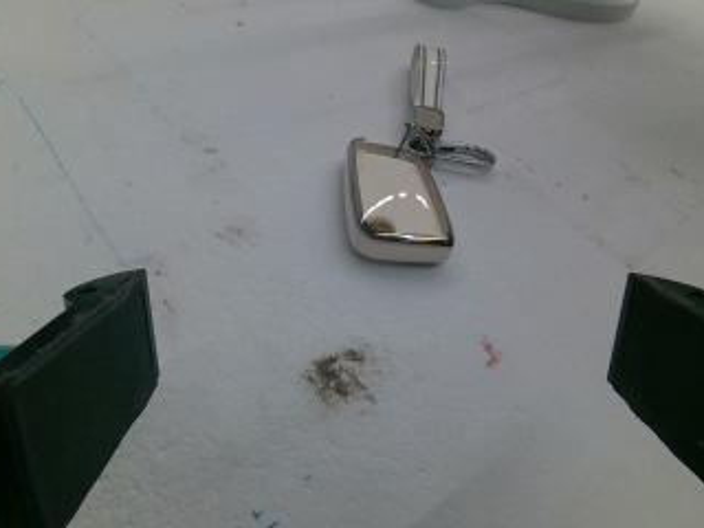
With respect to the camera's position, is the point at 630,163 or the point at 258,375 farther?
the point at 630,163

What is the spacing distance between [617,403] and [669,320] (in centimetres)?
9.7

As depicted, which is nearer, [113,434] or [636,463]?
[113,434]

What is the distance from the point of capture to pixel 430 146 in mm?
238

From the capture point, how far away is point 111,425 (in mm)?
74

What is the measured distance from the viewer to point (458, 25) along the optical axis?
1.228 ft

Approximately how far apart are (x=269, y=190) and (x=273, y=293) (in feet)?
0.190

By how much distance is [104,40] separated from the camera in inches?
10.86

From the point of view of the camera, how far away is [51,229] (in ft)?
0.578

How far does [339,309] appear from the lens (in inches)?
6.86

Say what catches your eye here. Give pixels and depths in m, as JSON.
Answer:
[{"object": "key fob", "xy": [397, 199], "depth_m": 0.197}]

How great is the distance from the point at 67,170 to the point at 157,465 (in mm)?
137

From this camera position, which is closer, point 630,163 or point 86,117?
point 86,117

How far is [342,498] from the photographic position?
0.431 ft

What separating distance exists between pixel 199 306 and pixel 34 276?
0.059 m

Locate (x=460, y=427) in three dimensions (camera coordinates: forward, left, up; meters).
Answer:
(0.151, -0.034, -0.052)

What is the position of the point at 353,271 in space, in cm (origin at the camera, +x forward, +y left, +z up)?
(18.7, 0.0, -0.3)

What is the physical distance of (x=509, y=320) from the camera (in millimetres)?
184
